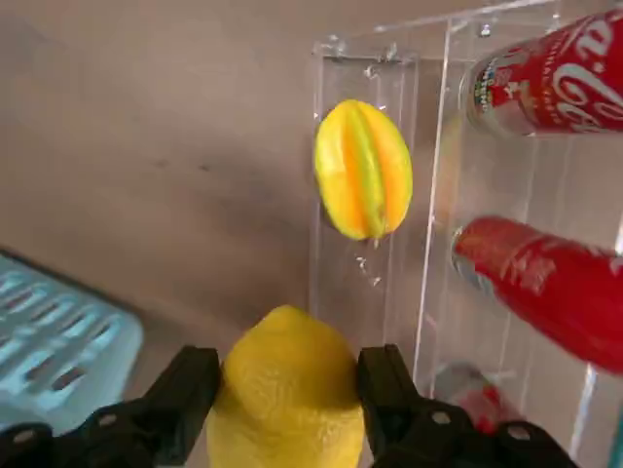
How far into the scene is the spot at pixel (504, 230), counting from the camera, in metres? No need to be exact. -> About 0.23 m
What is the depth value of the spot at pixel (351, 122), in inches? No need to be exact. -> About 10 in
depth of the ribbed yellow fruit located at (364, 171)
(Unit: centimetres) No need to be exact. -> About 26 cm
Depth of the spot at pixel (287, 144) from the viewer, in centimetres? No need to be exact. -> About 31 cm
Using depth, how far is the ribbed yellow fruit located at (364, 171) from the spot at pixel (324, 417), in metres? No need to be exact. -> About 0.17 m
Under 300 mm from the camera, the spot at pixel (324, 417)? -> Yes
